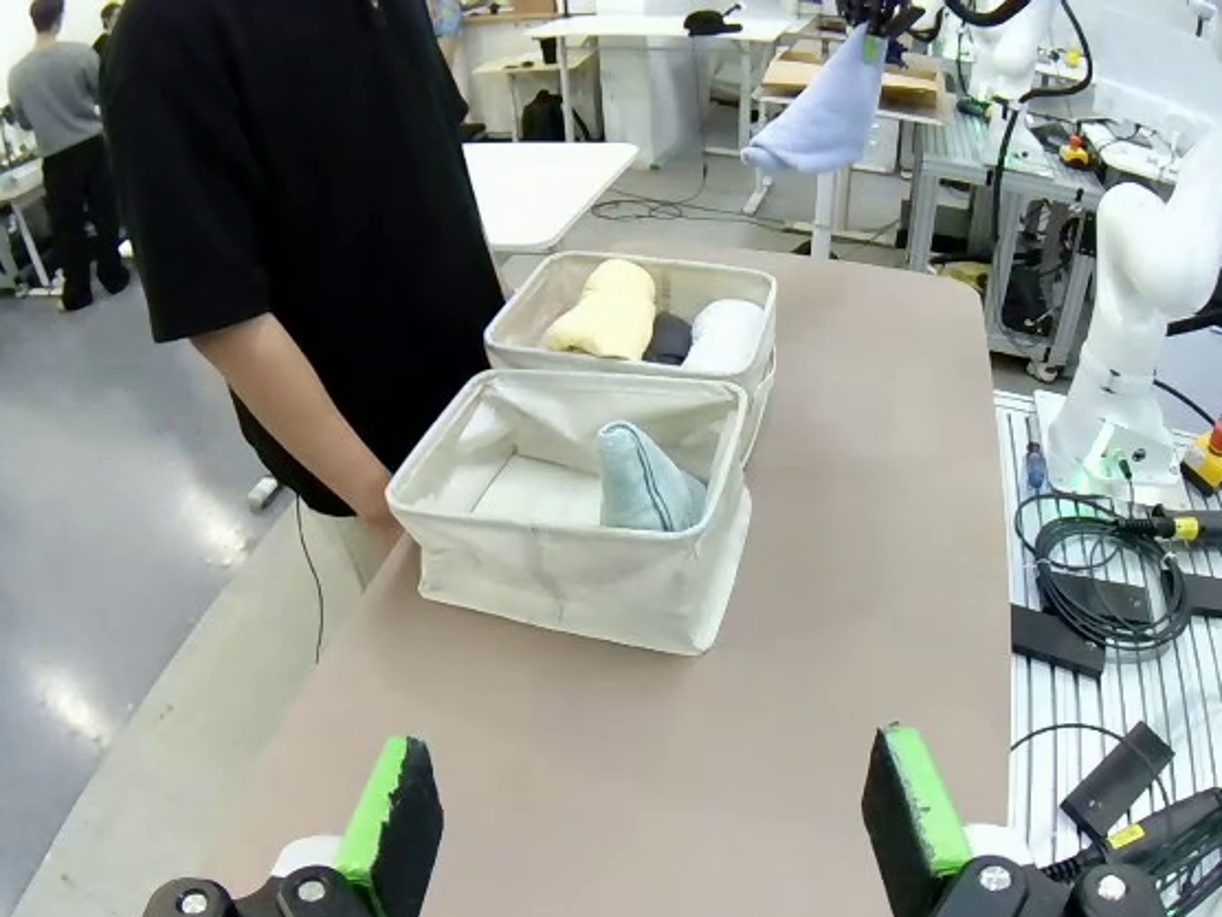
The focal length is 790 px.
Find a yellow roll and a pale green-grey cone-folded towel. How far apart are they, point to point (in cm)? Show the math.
Yellow roll: at (603, 306), depth: about 82.3 cm
Pale green-grey cone-folded towel: at (645, 473), depth: about 58.2 cm
Offset in the image plane: about 20.3 cm
Depth offset = 82.3 - 58.2 = 24.1 cm
Distance = sqrt(offset in the image plane^2 + depth offset^2) = sqrt(20.3^2 + 24.1^2) = 31.5 cm
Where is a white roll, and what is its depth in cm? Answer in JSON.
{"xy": [724, 337], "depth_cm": 83.4}
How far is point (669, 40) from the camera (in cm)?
376.1
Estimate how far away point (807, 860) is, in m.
0.54
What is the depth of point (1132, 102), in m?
1.88
